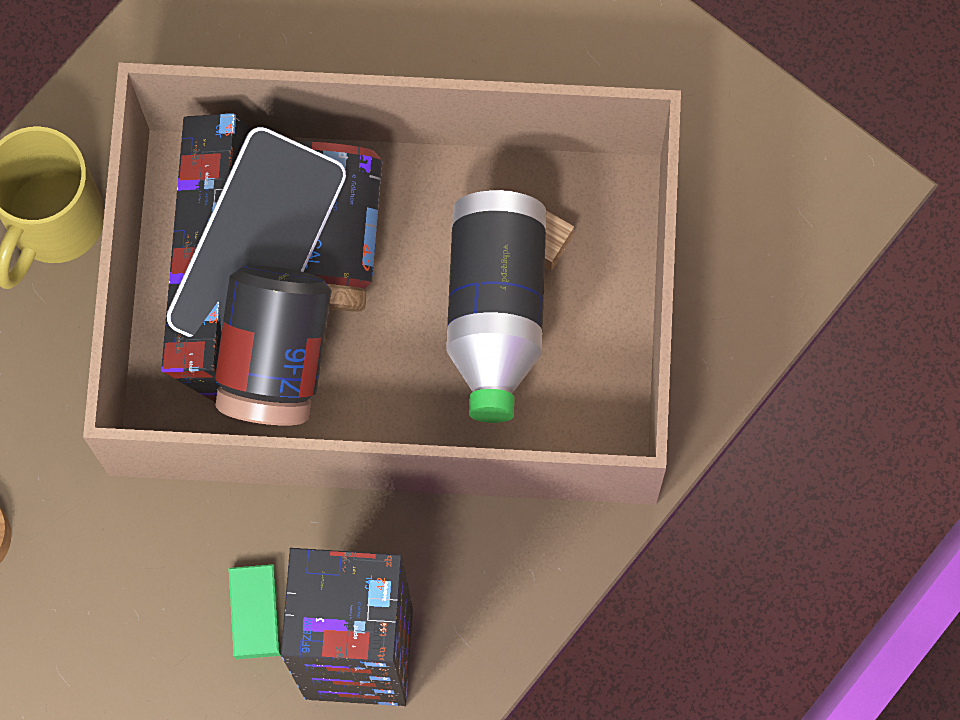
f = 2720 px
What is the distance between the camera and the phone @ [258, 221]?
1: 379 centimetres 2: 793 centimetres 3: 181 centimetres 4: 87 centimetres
3: 181 centimetres

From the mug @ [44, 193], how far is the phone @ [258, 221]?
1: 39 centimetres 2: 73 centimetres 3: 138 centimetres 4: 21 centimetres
4: 21 centimetres

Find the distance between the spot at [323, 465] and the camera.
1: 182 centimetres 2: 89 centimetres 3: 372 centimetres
1: 182 centimetres

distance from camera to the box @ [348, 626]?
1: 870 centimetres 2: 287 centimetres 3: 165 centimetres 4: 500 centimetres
3: 165 centimetres

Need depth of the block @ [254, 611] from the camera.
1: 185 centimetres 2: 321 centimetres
1: 185 centimetres

